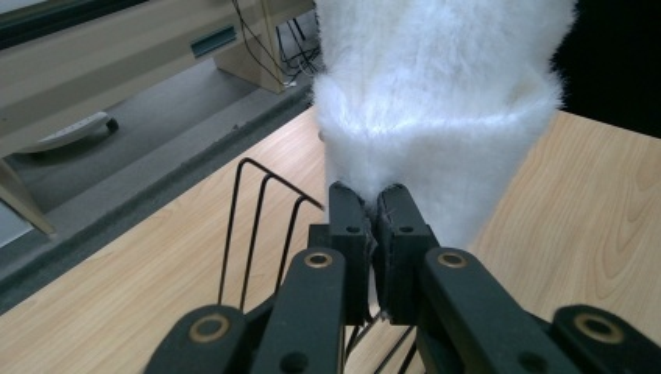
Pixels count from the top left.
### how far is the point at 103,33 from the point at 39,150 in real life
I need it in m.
Approximately 0.733 m.

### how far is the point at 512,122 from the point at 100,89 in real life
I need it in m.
Approximately 1.369 m.

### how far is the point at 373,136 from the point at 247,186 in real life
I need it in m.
Approximately 0.380 m.

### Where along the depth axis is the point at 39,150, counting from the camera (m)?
Close to 1.458 m.

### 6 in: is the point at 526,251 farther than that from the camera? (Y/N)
Y

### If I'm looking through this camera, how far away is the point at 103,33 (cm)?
108.2 cm, roughly.

